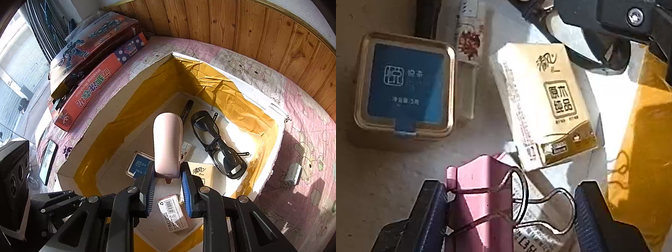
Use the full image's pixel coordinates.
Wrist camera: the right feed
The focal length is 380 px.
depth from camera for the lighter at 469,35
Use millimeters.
Relative to the camera, the lighter at 469,35 sits at a depth of 239 mm.

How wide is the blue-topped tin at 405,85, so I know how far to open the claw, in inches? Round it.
The real width of the blue-topped tin at 405,85 is roughly 2 in.

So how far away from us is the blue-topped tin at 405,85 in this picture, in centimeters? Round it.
The distance from the camera to the blue-topped tin at 405,85 is 17 cm.

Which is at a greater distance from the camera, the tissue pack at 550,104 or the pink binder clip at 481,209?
Seen from the camera, of the tissue pack at 550,104 and the pink binder clip at 481,209 the further one is the tissue pack.

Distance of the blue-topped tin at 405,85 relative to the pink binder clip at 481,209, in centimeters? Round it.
Straight-line distance, the pink binder clip at 481,209 to the blue-topped tin at 405,85: 8 cm.

